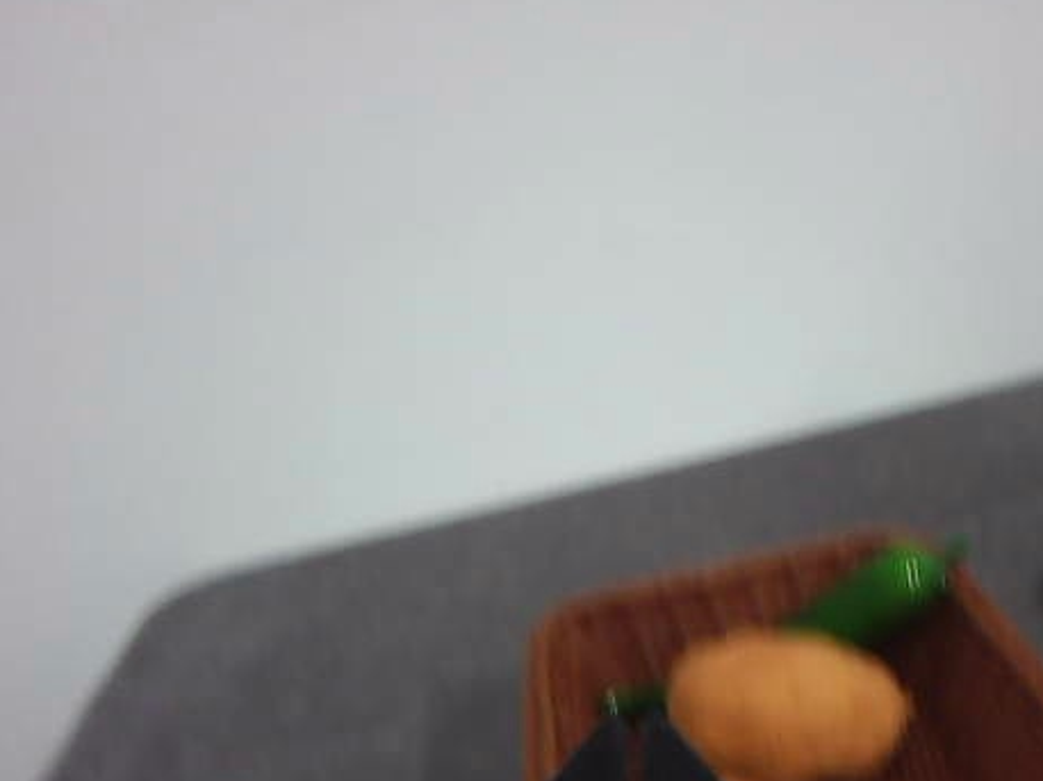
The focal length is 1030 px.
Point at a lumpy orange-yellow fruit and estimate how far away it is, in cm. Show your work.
Position in the image: (782, 711)
Opposite edges: (667, 696), (904, 726)
Size in pixels = √((904 - 667)² + (726 - 696)²) = 239 px
Physical size ≈ 9.3 cm
Distance = focal length · physical size / size in pixels = 1030 · 9.3 / 239 = 40.1 cm
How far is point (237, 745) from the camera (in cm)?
55.8
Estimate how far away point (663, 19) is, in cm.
67.2
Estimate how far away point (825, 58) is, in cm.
69.6
